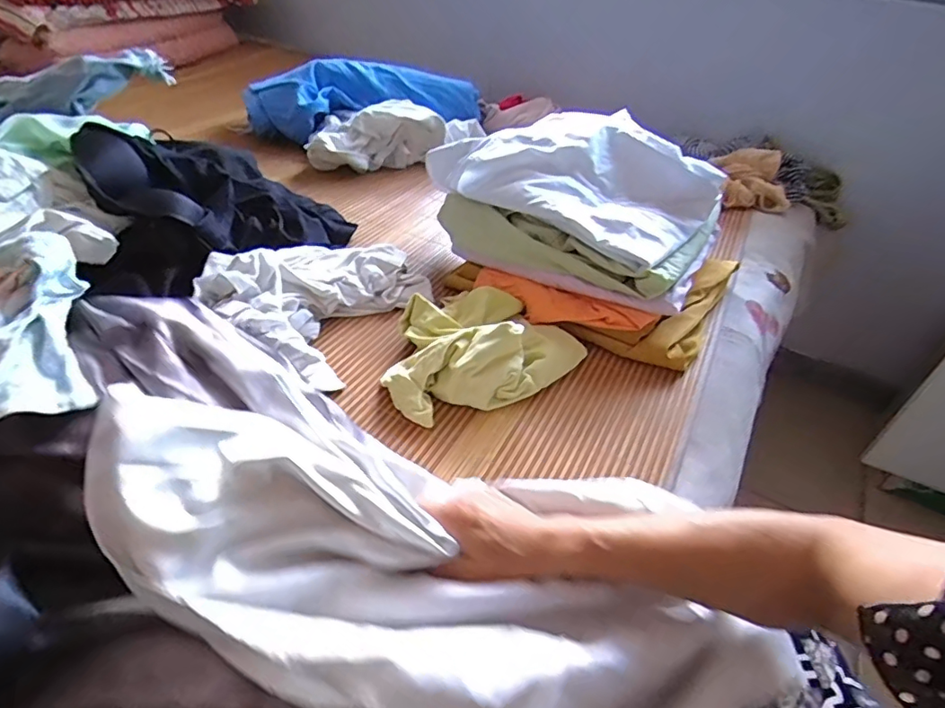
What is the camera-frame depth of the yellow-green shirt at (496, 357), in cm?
59.8
